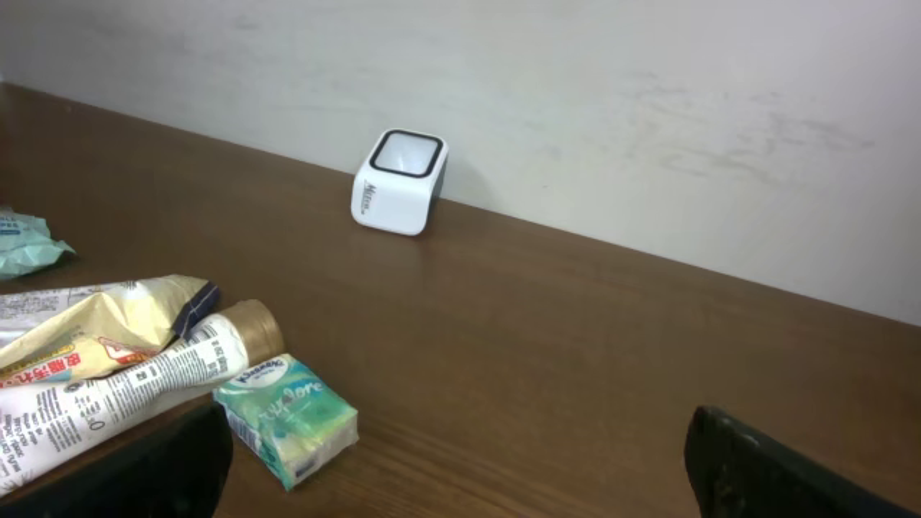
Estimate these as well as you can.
jaw alignment to the barcode near 248,430 - left by 11.8 centimetres, down by 12.6 centimetres
camera-to-tube near 59,416 distance - 22.9 centimetres
measured fingertip distance to the packet near 104,325 - 29.0 centimetres
the tube near 59,416 left/right of gripper - left
sideways move to the green-and-white plastic Kleenex tissue pack near 292,419 - left by 9.4 centimetres
the green-and-white plastic Kleenex tissue pack near 292,419 z-depth - 26.4 centimetres
